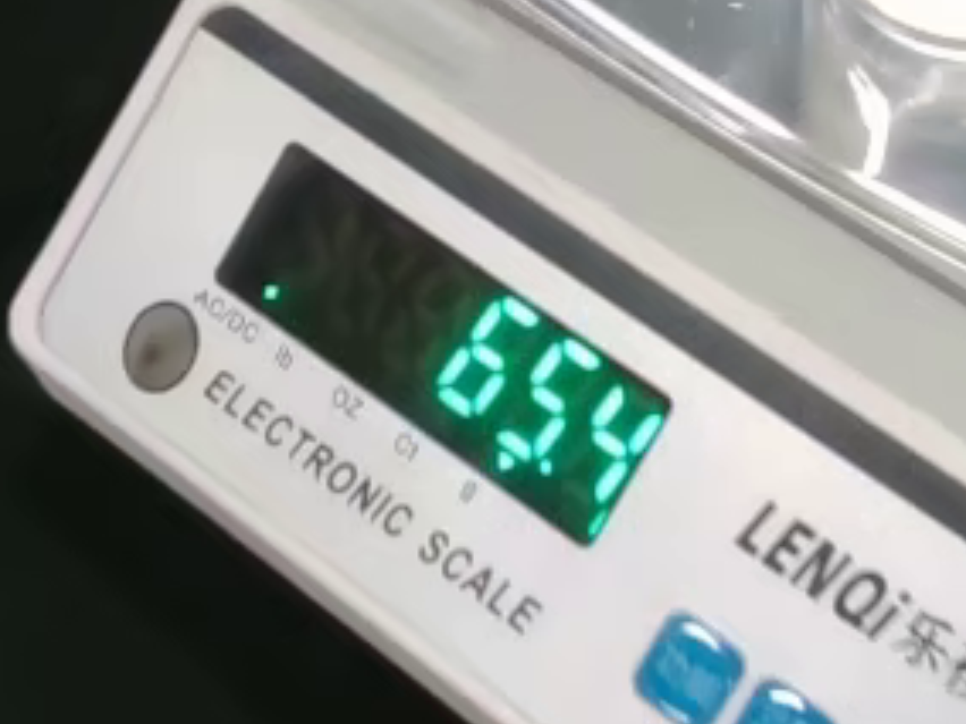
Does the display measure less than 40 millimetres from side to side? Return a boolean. True
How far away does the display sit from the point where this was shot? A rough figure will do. Roughly 313 millimetres
